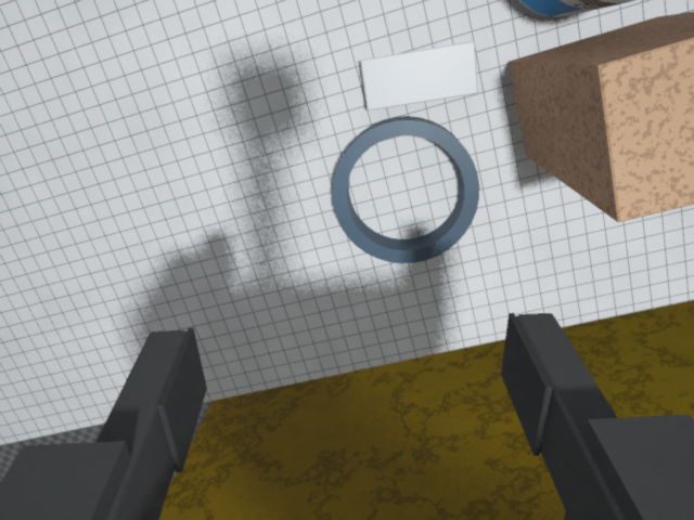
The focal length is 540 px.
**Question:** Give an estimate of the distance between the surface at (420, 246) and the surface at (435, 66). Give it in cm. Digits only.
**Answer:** 11.5

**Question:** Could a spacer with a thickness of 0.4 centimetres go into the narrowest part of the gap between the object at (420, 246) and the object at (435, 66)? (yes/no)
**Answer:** Yes.

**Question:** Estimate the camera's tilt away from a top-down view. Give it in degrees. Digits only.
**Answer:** 21

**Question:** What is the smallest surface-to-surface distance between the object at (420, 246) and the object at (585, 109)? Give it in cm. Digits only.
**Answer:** 3.5

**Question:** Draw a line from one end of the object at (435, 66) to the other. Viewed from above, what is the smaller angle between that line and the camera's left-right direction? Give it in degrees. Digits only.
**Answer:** 9

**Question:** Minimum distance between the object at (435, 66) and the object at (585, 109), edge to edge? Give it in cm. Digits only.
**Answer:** 2.2

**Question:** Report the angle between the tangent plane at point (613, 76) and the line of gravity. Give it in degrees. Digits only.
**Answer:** 90

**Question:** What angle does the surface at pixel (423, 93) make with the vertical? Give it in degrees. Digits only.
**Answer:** 90

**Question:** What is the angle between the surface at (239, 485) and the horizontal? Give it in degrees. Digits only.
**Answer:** 90

